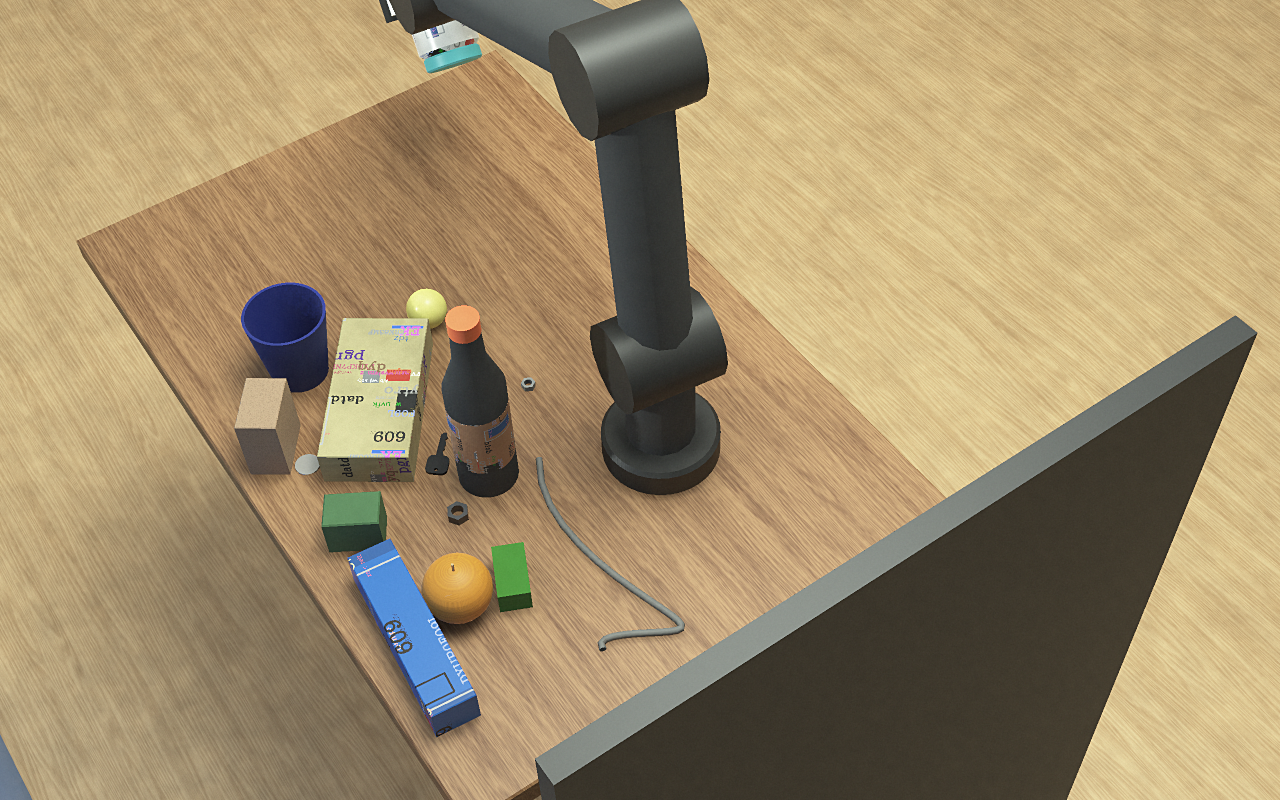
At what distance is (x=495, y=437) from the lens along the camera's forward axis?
5.024 feet

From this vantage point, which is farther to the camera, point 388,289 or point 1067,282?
point 1067,282

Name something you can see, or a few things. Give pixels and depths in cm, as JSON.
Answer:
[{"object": "cup", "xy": [285, 324], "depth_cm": 169.4}, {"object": "block", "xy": [353, 521], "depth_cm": 153.0}]

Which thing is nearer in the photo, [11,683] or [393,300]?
[393,300]

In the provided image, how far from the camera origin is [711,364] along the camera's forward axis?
149.0cm

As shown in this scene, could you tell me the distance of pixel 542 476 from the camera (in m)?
1.605

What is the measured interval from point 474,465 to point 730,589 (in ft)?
0.886

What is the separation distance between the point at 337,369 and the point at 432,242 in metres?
0.232

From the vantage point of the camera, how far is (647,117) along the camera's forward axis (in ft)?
4.215

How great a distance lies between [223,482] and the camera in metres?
2.426

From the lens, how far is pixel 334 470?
63.01 inches

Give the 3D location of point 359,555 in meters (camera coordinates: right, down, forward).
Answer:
(-0.260, 0.144, 1.514)

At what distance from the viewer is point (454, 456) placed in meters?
1.581

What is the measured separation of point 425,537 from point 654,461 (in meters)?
0.232

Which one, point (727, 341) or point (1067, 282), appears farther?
point (1067, 282)

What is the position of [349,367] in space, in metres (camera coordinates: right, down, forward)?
(-0.294, -0.033, 1.653)

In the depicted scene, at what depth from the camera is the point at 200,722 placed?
2.180 metres

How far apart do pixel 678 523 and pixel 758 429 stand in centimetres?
13.9
